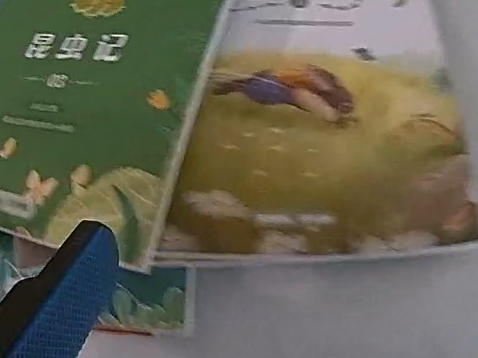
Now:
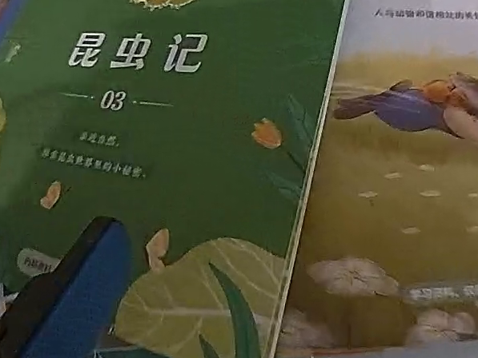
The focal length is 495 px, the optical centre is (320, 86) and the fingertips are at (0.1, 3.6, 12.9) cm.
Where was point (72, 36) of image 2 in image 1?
[29, 36]
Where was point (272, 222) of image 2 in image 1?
[158, 158]
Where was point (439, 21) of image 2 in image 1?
[300, 27]
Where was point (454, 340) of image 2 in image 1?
[290, 254]
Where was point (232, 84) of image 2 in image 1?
[140, 67]
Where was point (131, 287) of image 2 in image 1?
[57, 206]
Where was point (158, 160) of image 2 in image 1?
[85, 120]
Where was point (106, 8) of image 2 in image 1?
[56, 16]
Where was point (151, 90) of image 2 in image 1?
[84, 73]
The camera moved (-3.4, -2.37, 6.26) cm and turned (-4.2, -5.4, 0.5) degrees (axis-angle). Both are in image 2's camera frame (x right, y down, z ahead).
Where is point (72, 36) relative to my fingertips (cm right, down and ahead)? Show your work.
Match in image 1: (29, 36)
Lens distortion: too large to triangulate
Depth: about 19.6 cm
Right of the camera: about -10.8 cm
Down from the camera: about -2.2 cm
Offset = (right, down, depth) - fingertips = (-10.8, -2.2, 19.6) - (0.1, 3.6, 12.9) = (-10.9, -5.8, 6.7) cm
Between the fingers? no
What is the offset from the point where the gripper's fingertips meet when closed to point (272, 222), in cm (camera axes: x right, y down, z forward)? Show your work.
Match in image 1: (158, 158)
Lens distortion: small
With the camera's turn undone = (158, 158) rotated by (4.2, 5.4, -0.5) degrees = (210, 121)
Shift in y = 121 - 222 = -101 px
Pixels from centre = 121 - 86 = 35 px
Depth = (focal length * move down - pixels from centre * move ahead) / shift = (495 * (-2.37) - 35 * 6.26) / (-101) = (-1173.15 - 219.1) / (-101) = -1392.25 / (-101) = 13.8 cm
Right of the camera = (x - centre x) * depth / focal length = (272 - 320) * 13.8 / 495 = -1.3 cm
Down from the camera = (y - centre y) * depth / focal length = (222 - 86) * 13.8 / 495 = 3.8 cm
Offset = (right, down, depth) - fingertips = (-1.3, 3.8, 13.8) - (0.1, 3.6, 12.9) = (-1.4, 0.2, 0.9) cm
Between the fingers? maybe
